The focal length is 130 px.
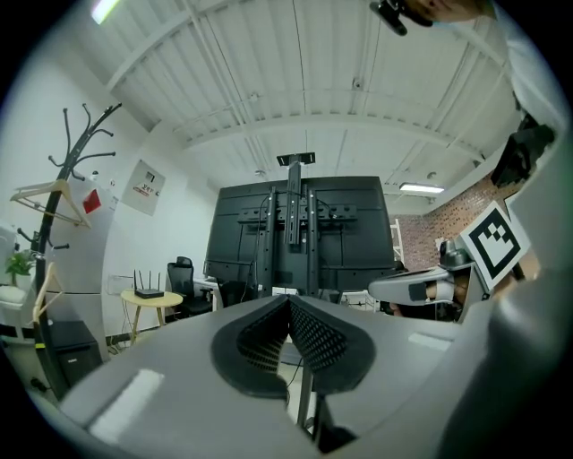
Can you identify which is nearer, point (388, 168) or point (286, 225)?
point (286, 225)

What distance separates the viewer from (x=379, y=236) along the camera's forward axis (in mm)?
641

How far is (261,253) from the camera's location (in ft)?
2.403

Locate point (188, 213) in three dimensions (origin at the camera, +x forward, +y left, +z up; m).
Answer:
(1.989, 1.645, 0.266)

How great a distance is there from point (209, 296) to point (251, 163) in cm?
242.6

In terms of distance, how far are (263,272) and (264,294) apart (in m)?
0.097

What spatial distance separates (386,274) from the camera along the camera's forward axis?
0.564 metres

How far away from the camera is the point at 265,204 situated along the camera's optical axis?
29.56 inches

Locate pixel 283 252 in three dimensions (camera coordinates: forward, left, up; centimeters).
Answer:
(70.1, 1.3, -12.0)

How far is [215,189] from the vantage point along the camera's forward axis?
9.361 feet

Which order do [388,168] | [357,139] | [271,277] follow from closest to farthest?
1. [271,277]
2. [357,139]
3. [388,168]

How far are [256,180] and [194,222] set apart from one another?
153.8cm

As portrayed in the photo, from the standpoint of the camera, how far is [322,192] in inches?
31.12

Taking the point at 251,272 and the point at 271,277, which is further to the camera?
the point at 251,272

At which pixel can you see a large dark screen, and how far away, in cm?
[295, 238], 64.9 cm

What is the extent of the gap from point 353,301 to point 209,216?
4.096 meters

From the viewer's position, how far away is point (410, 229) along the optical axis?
11.542 ft

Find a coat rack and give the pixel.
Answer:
(67,193)

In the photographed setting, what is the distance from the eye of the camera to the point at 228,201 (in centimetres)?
93.9
